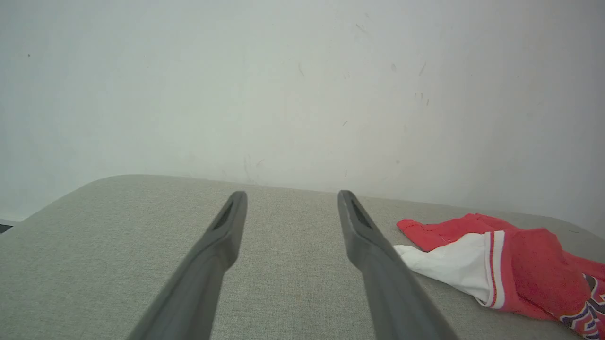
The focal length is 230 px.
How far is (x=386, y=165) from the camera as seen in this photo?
0.598 metres

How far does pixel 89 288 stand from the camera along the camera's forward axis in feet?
0.739

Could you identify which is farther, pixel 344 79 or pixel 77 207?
pixel 344 79

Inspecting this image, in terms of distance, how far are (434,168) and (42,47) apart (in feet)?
3.184

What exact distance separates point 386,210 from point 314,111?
272mm

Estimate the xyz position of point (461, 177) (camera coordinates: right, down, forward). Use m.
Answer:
(0.426, 0.038, 0.610)

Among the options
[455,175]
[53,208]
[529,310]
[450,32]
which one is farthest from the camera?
[455,175]

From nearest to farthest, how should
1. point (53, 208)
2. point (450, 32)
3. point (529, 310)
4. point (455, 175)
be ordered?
point (529, 310), point (53, 208), point (450, 32), point (455, 175)

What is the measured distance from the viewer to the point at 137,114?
1.820 feet

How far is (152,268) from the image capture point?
25.1 cm

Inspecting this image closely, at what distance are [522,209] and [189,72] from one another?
3.144ft

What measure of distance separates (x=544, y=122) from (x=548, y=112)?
2.5cm

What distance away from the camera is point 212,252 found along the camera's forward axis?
7.0 centimetres

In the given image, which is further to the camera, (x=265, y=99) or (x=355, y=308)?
(x=265, y=99)

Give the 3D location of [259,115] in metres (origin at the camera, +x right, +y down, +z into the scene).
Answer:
(-0.097, -0.112, 0.551)

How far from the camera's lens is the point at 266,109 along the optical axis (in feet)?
1.783

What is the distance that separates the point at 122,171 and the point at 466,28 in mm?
889

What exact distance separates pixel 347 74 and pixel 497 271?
1.389ft

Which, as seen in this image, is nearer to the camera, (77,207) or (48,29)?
(77,207)

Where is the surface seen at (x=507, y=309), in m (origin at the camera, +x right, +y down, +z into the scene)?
(0.214, 0.150, 0.227)

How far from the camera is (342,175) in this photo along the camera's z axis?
0.614 metres

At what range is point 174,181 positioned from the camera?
44.8 cm

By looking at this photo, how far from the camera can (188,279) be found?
0.198 feet
